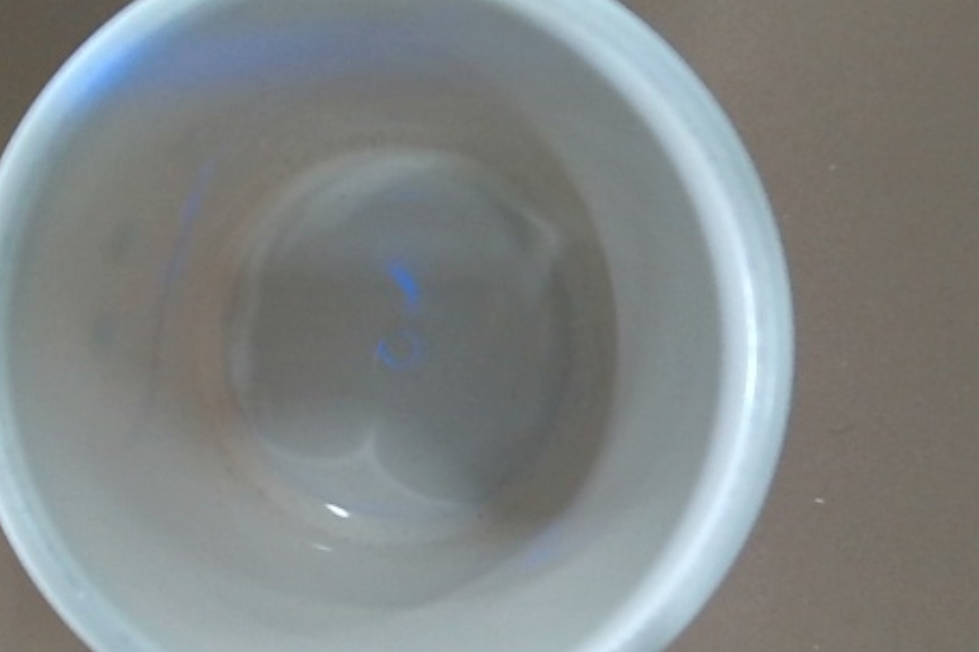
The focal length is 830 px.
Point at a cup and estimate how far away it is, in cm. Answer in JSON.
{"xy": [377, 315], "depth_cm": 17.6}
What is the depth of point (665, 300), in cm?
12.8
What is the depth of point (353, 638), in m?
0.12
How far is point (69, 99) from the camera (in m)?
0.09
